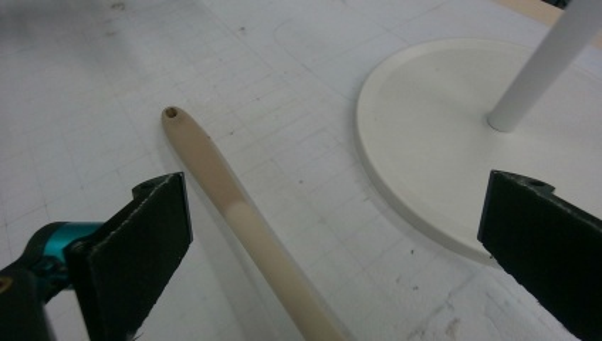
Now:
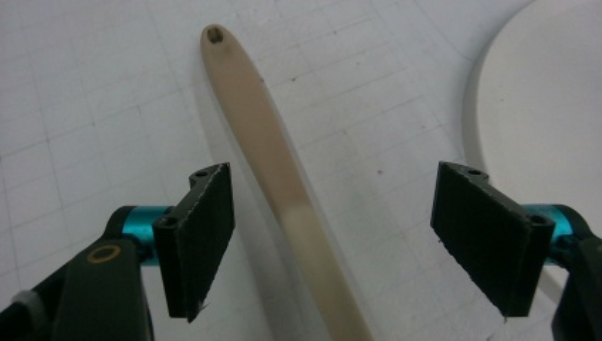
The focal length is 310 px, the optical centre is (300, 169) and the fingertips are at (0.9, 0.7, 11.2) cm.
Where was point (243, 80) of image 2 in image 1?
[194, 137]
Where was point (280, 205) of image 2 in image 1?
[224, 205]
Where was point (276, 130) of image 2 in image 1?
[220, 165]
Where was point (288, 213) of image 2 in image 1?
[230, 210]
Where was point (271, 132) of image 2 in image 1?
[217, 167]
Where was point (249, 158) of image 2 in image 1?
[204, 188]
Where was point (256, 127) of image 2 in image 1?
[205, 165]
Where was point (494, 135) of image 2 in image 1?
[373, 142]
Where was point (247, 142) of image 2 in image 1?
[200, 176]
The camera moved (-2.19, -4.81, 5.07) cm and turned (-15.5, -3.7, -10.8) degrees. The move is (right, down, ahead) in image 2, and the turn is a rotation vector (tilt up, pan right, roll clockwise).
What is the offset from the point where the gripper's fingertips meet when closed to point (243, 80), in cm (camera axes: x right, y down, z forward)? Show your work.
Same point in image 1: (194, 137)
Lens distortion: small
Corrected for the turn = (194, 137) rotated by (15.5, 3.7, 10.8) degrees = (225, 30)
Shift in y = 30 − 80 = -50 px
Pixels from centre = 30 − 169 = -139 px
Depth = (focal length × move down − pixels from centre × move ahead) ÷ shift = (310 × (-4.81) − (-139) × 5.07) ÷ (-50) = (-1491.1 − (-704.73)) ÷ (-50) = -786.37 ÷ (-50) = 15.7 cm
Right of the camera = (x − centre x) × depth ÷ focal length = (243 − 300) × 15.7 ÷ 310 = -2.9 cm
Down from the camera = (y − centre y) × depth ÷ focal length = (80 − 169) × 15.7 ÷ 310 = -4.5 cm
From the fingertips = (right, down, depth) − fingertips = (-2.9, -4.5, 15.7) − (0.9, 0.7, 11.2) = (-3.8, -5.2, 4.5) cm
Between the fingers? no
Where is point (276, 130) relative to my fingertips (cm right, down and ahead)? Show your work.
Same point in image 1: (220, 165)
Lens distortion: small
Corrected for the turn = (220, 165) rotated by (15.5, 3.7, 10.8) degrees = (248, 66)
Shift in y = 66 − 130 = -64 px
Pixels from centre = 66 − 169 = -103 px
Depth = (focal length × move down − pixels from centre × move ahead) ÷ shift = (310 × (-4.81) − (-103) × 5.07) ÷ (-64) = (-1491.1 − (-522.21)) ÷ (-64) = -968.89 ÷ (-64) = 15.1 cm
Right of the camera = (x − centre x) × depth ÷ focal length = (276 − 300) × 15.1 ÷ 310 = -1.2 cm
Down from the camera = (y − centre y) × depth ÷ focal length = (130 − 169) × 15.1 ÷ 310 = -1.9 cm
From the fingertips = (right, down, depth) − fingertips = (-1.2, -1.9, 15.1) − (0.9, 0.7, 11.2) = (-2.1, -2.6, 3.9) cm
Between the fingers? no
